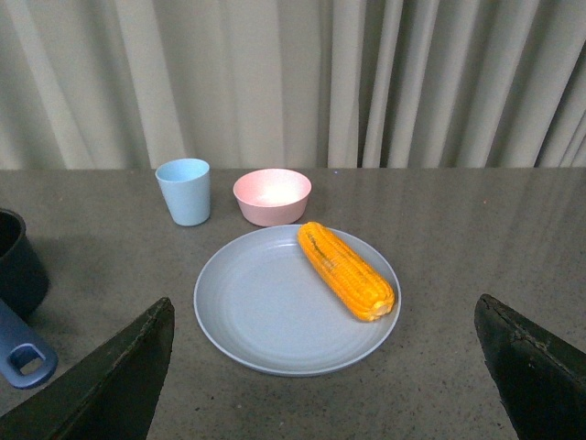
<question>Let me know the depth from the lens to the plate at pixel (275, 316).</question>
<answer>~39.7 centimetres.</answer>
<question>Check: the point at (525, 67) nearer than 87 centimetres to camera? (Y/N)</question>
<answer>Y.</answer>
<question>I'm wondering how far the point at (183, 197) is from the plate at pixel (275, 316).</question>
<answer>~22.9 centimetres.</answer>
